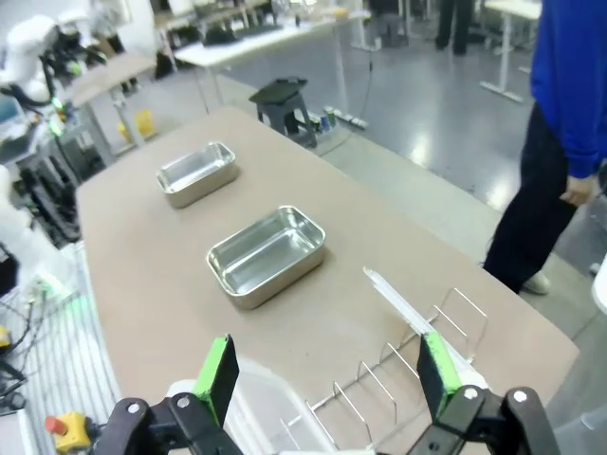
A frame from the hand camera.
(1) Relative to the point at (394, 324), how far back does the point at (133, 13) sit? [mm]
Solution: about 3389 mm
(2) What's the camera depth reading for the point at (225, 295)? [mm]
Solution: about 573 mm
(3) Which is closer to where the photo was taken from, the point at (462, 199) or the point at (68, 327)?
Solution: the point at (68, 327)
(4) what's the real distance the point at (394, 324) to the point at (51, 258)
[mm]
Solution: about 925 mm
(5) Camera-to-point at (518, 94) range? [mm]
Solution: about 2687 mm
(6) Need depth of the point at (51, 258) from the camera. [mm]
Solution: about 806 mm
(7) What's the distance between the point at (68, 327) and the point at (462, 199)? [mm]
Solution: about 2009 mm
